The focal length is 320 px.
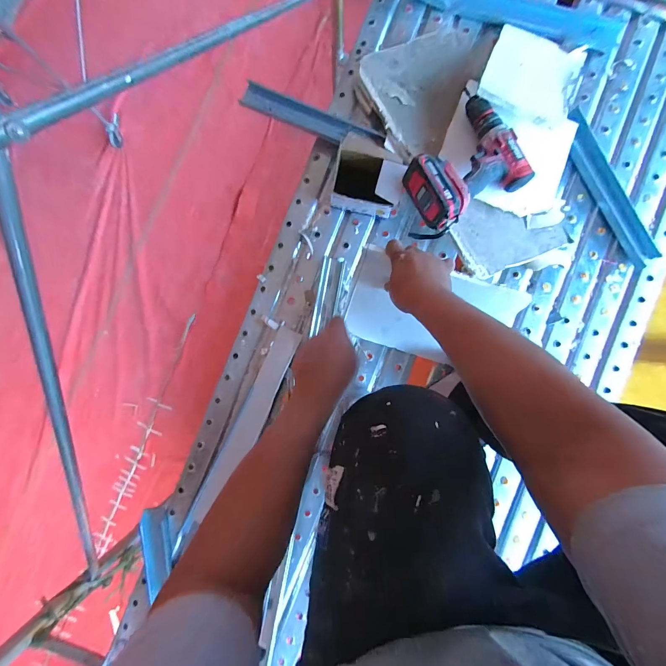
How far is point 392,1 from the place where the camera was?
0.699m

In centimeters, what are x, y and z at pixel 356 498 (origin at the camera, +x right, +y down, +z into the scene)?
(2.1, 14.4, 27.6)

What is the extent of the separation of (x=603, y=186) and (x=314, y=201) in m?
0.610

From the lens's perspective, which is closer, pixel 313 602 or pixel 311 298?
pixel 313 602

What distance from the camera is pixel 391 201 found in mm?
616

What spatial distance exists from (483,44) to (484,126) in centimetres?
24.6

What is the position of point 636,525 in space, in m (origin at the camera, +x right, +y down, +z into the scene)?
(0.166, 0.105, 0.174)

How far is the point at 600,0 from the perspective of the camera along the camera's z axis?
0.703 m

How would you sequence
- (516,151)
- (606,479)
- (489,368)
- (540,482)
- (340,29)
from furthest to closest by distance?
(340,29)
(516,151)
(489,368)
(540,482)
(606,479)

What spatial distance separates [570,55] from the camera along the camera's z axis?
67.3cm

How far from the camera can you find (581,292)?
2.201ft

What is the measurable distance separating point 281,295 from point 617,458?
594 millimetres

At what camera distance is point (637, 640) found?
161 millimetres

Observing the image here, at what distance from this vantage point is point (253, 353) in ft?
2.277

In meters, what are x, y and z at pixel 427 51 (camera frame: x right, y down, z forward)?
(0.199, -0.593, 0.669)

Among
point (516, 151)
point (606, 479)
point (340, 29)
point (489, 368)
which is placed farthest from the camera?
point (340, 29)

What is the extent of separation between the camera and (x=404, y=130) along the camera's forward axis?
653 mm

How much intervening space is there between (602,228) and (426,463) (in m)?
0.726

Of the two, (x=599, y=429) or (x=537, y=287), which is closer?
(x=599, y=429)

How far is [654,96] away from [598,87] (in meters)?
0.118

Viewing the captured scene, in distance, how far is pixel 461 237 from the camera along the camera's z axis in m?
0.626

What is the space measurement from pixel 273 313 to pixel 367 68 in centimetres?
54.4

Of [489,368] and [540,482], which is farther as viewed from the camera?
[489,368]
